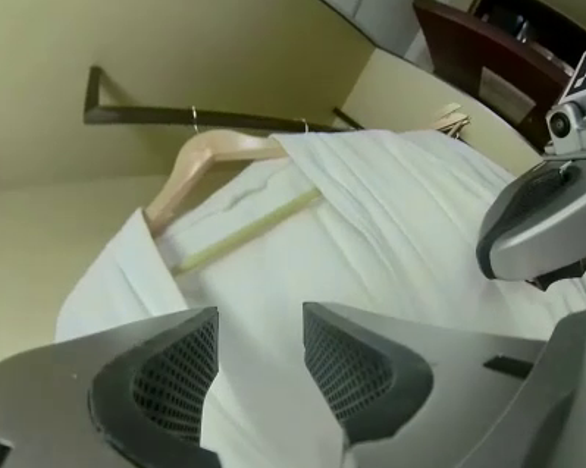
For point 69,91 versus point 423,43, the deeper object is point 423,43.
The depth of point 307,78 is 0.596 m.
Judging by eye, point 241,66 is 0.439 m from the camera.
From the camera, point 128,204 is more distant than point 194,13 by 0.154 m.
The z-distance from the camera to point 281,37 is 0.431 m.
